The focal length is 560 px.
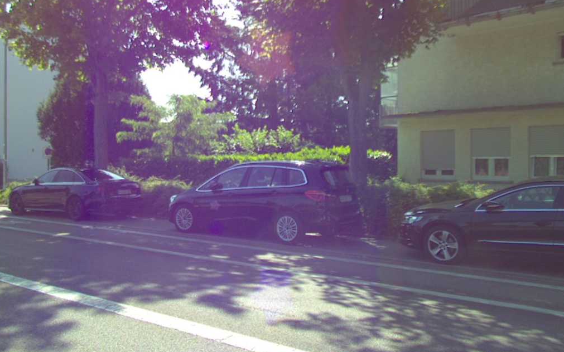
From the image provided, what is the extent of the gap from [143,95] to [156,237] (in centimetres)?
1583

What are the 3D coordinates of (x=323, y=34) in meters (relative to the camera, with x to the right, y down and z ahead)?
(0.89, -3.08, 12.51)

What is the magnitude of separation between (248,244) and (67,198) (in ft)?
20.8

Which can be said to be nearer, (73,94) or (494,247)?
(494,247)

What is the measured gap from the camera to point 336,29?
13431 millimetres

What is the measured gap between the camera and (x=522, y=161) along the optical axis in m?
18.6

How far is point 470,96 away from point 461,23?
2.50 m

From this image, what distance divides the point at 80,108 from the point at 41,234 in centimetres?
1360

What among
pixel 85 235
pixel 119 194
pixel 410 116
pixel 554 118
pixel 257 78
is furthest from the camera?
pixel 257 78

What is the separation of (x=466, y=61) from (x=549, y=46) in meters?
2.51

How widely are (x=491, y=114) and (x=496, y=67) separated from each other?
5.07 ft

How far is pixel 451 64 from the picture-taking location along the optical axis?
20.0 meters

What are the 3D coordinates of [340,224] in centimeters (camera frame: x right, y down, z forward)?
(108, 89, 1096)

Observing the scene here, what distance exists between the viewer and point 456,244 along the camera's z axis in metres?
9.21

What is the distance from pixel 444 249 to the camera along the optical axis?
939cm

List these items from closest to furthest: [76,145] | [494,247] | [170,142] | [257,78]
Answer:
1. [494,247]
2. [170,142]
3. [76,145]
4. [257,78]

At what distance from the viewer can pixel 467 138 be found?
1977cm

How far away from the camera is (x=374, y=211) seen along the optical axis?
1268 cm

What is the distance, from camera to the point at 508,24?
60.8 ft

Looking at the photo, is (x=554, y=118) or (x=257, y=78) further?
(x=257, y=78)

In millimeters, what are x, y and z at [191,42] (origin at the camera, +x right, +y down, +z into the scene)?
(-3226, -4624, 19321)

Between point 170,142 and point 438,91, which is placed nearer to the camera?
point 438,91

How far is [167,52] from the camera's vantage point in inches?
741
